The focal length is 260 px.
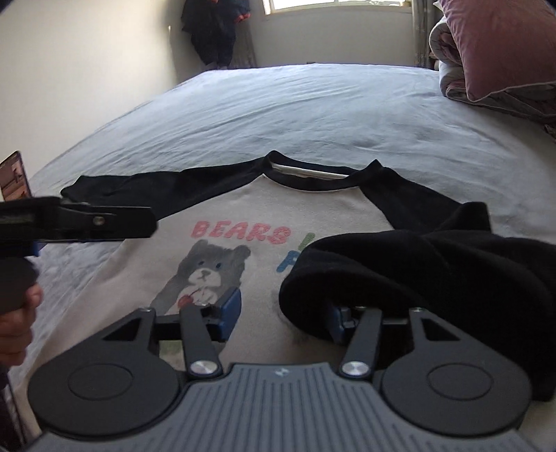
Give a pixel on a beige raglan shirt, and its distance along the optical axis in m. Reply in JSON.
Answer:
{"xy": [306, 211], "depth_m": 0.272}

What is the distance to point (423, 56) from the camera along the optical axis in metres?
1.45

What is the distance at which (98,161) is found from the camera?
587mm

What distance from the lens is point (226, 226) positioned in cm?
27.5

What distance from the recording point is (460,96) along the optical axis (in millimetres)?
535

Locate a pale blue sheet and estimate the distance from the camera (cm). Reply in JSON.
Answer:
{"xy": [312, 111], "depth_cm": 54.1}

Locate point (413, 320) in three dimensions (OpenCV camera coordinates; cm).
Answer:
(4.5, 3.0, 7.5)

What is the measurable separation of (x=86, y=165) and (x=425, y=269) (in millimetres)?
843

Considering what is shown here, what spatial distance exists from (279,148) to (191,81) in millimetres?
1387

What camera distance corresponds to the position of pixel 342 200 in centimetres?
27.7

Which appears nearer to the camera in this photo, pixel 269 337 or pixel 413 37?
pixel 269 337

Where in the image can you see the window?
(307,4)

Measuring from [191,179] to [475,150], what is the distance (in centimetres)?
45.5

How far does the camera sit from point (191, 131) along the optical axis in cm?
56.7

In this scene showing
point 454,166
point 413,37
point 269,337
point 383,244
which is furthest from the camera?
point 413,37

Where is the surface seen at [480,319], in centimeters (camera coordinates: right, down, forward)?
(11.2, 4.9, 10.6)

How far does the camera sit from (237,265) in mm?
229

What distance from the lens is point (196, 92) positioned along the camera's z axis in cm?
103.6

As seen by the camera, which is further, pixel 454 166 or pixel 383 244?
pixel 454 166

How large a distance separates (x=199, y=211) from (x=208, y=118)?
0.43 m
